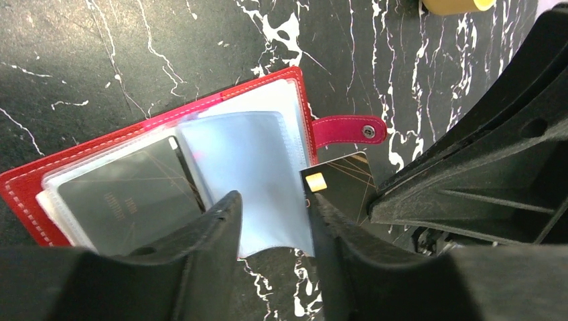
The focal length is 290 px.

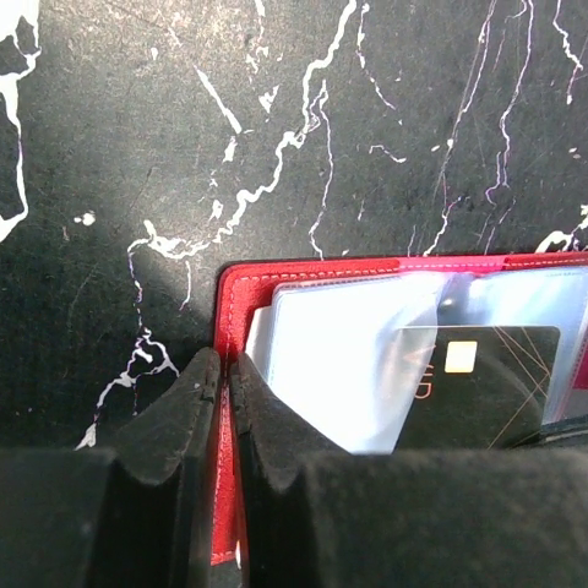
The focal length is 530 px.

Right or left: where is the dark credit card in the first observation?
left

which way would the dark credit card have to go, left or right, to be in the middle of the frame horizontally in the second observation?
left

